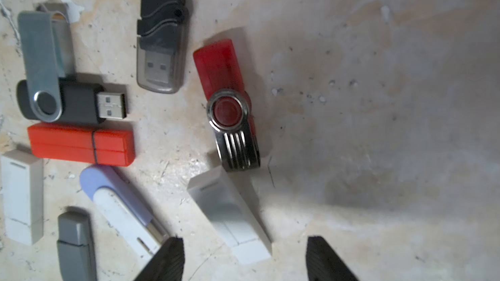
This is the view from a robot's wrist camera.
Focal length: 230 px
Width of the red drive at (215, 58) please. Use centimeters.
about 1.9 cm
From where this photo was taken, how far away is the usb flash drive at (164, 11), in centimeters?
about 9.4 cm
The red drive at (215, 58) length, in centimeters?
about 5.4 cm
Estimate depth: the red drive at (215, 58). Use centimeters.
about 9.5 cm
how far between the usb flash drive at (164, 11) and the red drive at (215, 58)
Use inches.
about 1.1 in
